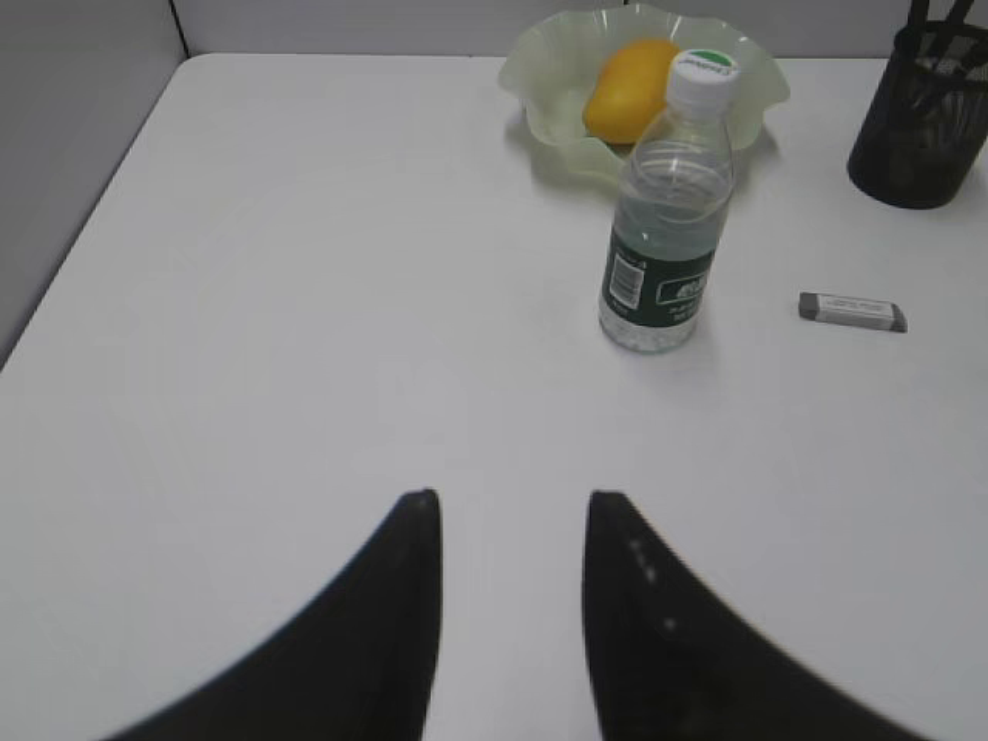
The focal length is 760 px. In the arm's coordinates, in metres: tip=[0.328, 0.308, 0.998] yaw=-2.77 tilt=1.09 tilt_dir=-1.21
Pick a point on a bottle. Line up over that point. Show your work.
Bottle: at (676, 181)
Going straight down, the gripper lands: below the image
Error right in the image ≈ 0.087 m
Error up in the image ≈ 0.255 m
Image right, in the arm's axes = (cos(yaw), sin(yaw)) = (cos(-2.77), sin(-2.77)) = (-0.932, -0.363)
Image up, in the arm's axes = (-sin(yaw), cos(yaw)) = (0.363, -0.932)
Move = error right * image right + error up * image up = 0.087 * (-0.932, -0.363) + 0.255 * (0.363, -0.932) = (0.011, -0.269) m
Goal = tip + move = (0.328, 0.308) + (0.011, -0.269) = (0.339, 0.039) m
Distance to move = sqrt(0.011^2 + (-0.269)^2) = 0.269 m
Lined up before the move (within 0.02 m)? 0.269 >= 0.02, so no
